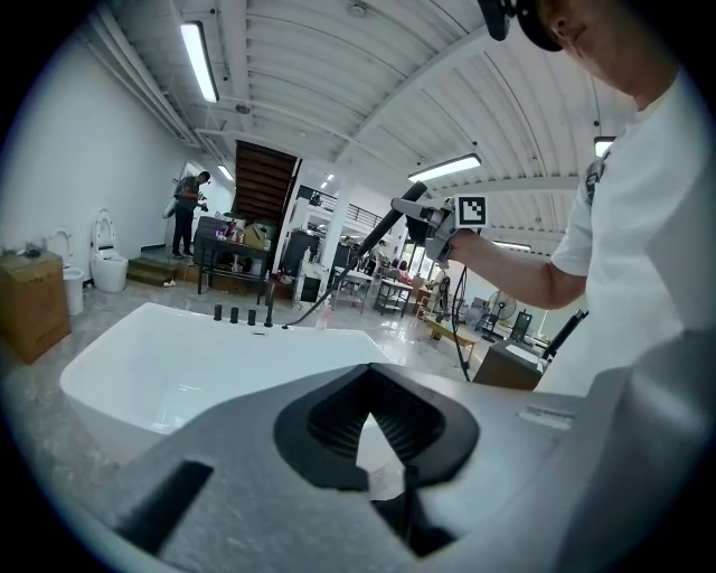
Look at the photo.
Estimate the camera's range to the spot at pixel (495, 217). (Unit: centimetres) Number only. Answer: 315.6
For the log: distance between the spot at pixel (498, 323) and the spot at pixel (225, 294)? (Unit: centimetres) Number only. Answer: 711.1
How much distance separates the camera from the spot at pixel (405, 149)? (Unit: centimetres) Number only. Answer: 216.4
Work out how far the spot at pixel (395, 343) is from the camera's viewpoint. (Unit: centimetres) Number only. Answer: 262.3
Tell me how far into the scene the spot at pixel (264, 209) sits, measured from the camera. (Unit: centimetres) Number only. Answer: 409.3
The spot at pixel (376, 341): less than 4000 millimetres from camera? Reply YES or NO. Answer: YES
